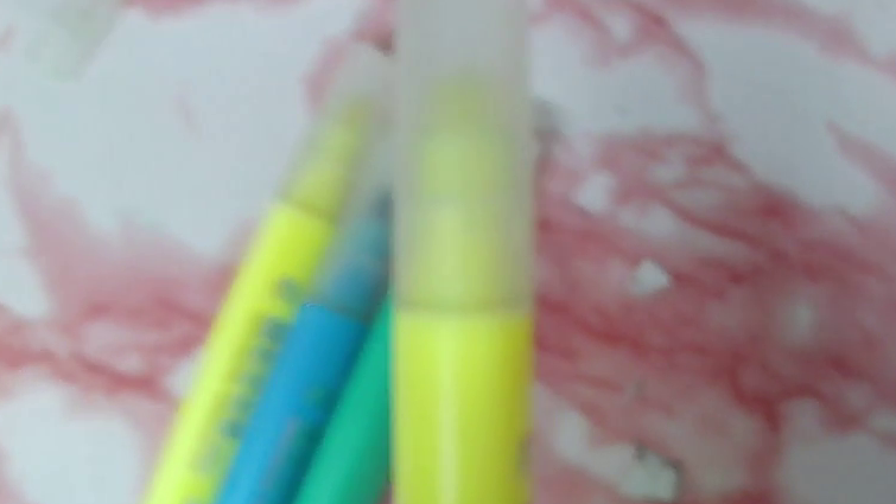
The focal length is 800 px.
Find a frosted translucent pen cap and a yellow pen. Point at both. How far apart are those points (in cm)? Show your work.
Frosted translucent pen cap: pixel (464, 129), depth ≈ 8.0 cm
Yellow pen: pixel (269, 285), depth ≈ 15.3 cm
Gap in the image plane ≈ 4.2 cm
Depth gap = 15.3 − 8.0 = 7.3 cm
Total distance = √(gap in the image plane² + depth gap²) = √(4.2² + 7.3²) = 8.4 cm
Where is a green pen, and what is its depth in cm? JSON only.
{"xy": [343, 487], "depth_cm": 14.3}
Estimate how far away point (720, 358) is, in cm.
14.0
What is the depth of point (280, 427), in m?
0.148
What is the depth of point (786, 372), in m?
0.136
